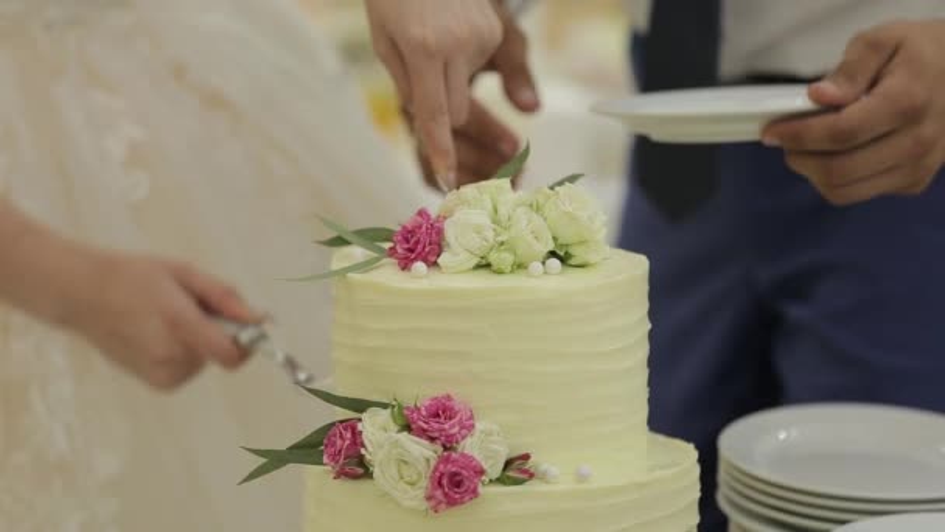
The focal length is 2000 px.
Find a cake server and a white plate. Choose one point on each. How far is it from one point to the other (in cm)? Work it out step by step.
Cake server: at (266, 349), depth ≈ 146.6 cm
White plate: at (707, 112), depth ≈ 142.8 cm
Difference across the image ≈ 36.2 cm
Depth difference = 146.6 - 142.8 = 3.8 cm
Distance = √(difference across the image² + depth difference²) = √(36.2² + 3.8²) = 36.4 cm
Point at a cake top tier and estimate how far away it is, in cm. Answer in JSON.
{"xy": [495, 282], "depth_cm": 122.8}
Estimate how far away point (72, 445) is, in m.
1.813
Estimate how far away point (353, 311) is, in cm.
124.7
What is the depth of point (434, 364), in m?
1.224
